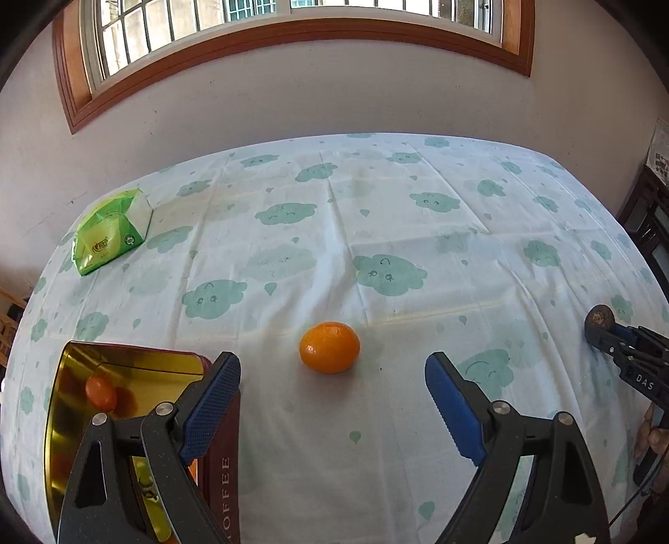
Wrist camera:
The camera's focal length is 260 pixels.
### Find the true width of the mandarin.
Probably around 4.0 cm.

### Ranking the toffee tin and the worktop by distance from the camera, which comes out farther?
The worktop, by depth.

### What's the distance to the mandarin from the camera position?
That's 15.8 cm.

